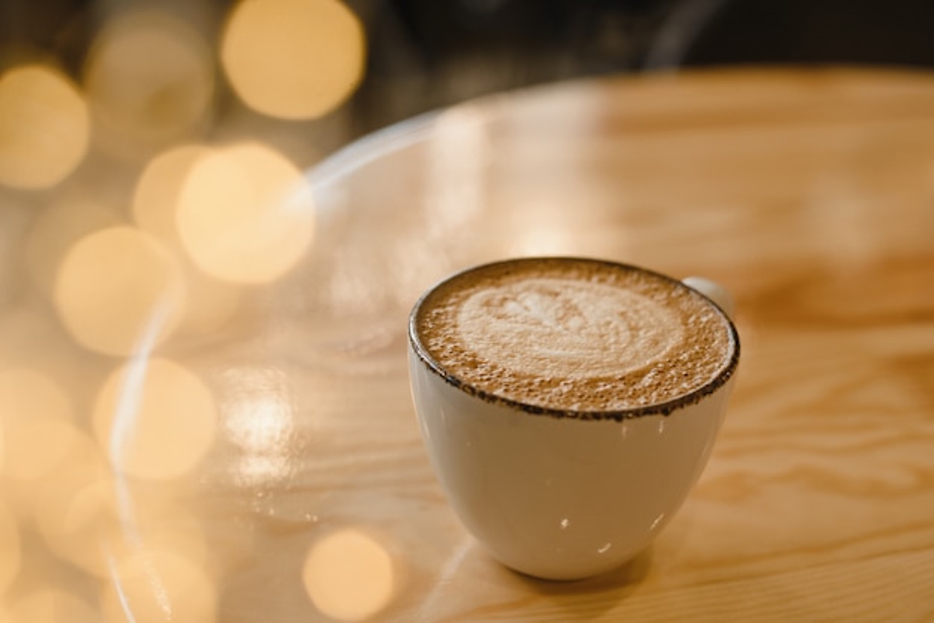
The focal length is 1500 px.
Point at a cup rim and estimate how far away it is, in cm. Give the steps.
Position in the image: (567, 412)
Edges: (409, 334), (737, 367)
Span in the image = √((737 - 409)² + (367 - 334)²) = 330 px
Actual span ≈ 9.1 cm
Depth = focal length · actual span / span in the image = 1500 · 9.1 / 330 = 41.4 cm
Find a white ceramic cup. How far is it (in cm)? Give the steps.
Position in the image: (564, 465)
Edges: (436, 471), (707, 456)
Span in the image = √((707 - 436)² + (471 - 456)²) = 271 px
Actual span ≈ 7.7 cm
Depth = focal length · actual span / span in the image = 1500 · 7.7 / 271 = 42.6 cm
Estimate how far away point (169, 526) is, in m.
0.46
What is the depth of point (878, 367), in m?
0.56
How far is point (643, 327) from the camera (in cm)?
45.8
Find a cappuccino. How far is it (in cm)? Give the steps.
Position in the image: (575, 336)
Edges: (411, 324), (736, 350)
Span in the image = √((736 - 411)² + (350 - 324)²) = 326 px
Actual span ≈ 9.8 cm
Depth = focal length · actual span / span in the image = 1500 · 9.8 / 326 = 45.1 cm
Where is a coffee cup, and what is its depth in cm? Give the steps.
Position in the image: (570, 404)
Edges: (457, 511), (701, 279)
Span in the image = √((701 - 457)² + (511 - 279)²) = 337 px
Actual span ≈ 9.7 cm
Depth = focal length · actual span / span in the image = 1500 · 9.7 / 337 = 43.2 cm
